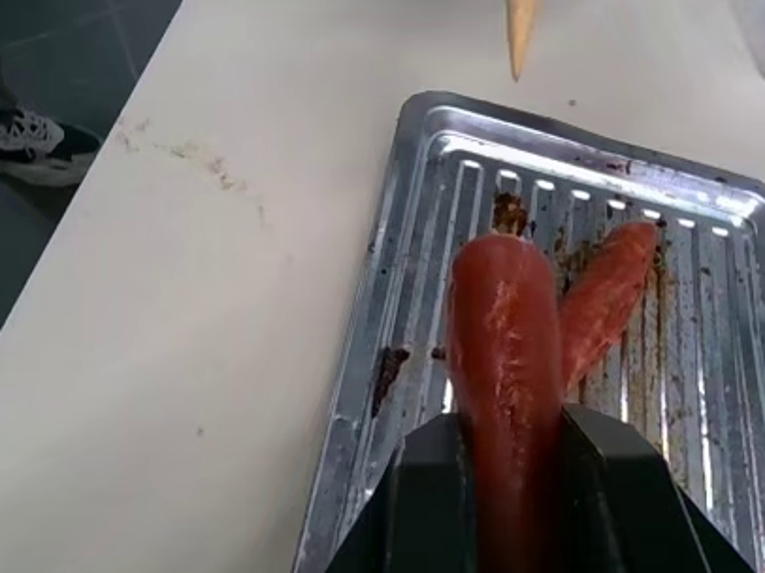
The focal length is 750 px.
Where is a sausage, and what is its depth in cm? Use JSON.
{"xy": [603, 296], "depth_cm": 19.6}
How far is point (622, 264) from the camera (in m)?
0.20
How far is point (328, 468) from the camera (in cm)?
16.5
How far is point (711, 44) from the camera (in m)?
0.30
